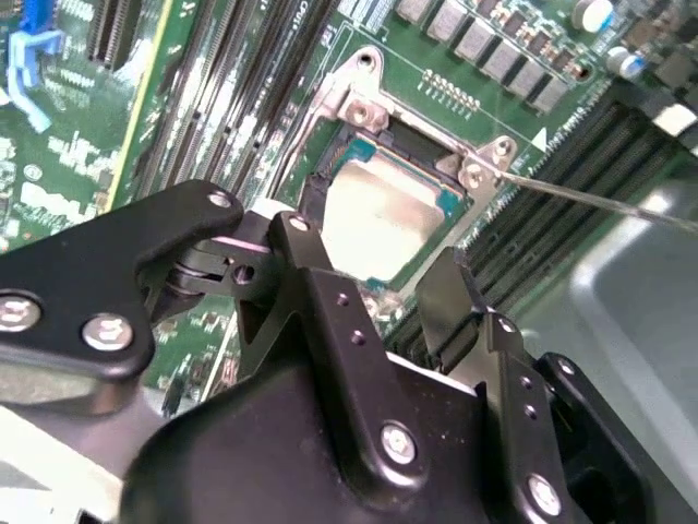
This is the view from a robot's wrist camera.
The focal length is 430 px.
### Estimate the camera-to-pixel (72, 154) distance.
about 14.6cm

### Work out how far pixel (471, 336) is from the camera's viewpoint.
about 11.7cm

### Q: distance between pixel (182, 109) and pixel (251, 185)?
about 3.3cm

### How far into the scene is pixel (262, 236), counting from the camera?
about 11.3cm

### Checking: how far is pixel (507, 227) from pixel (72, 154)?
about 15.9cm

